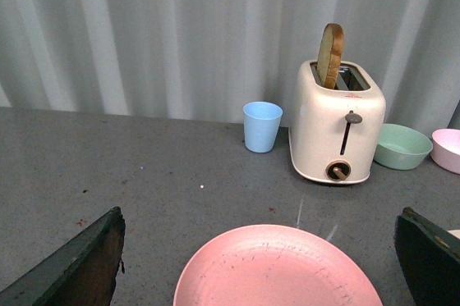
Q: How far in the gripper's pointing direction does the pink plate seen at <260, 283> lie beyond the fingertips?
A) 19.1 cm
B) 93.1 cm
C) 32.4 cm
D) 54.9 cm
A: A
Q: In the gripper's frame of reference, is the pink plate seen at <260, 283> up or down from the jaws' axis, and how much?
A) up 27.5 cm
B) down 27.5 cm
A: B
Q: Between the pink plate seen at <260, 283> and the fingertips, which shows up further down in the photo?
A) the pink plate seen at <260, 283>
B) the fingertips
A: A
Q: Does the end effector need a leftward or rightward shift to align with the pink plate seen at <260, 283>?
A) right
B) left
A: A
